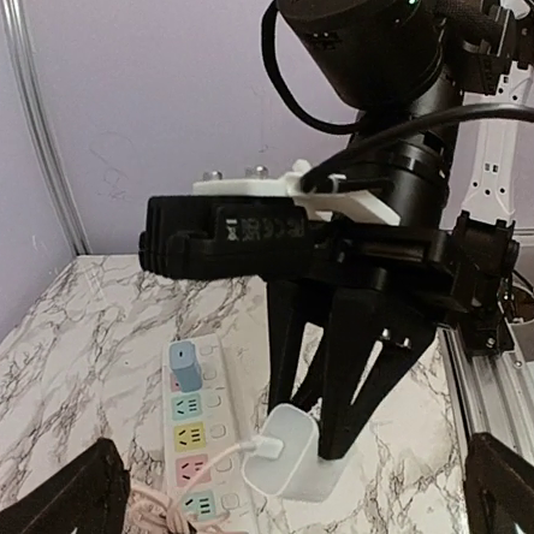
In the camera's view, would moving the gripper a little to the right bring it sideways nearer to the white power strip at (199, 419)? -> No
Is the gripper's right side, from the camera's view, the side facing the blue plug? -> No
To bring the blue plug and the gripper together by moving only the blue plug, which way should it go in the camera view: left or right? -> Right
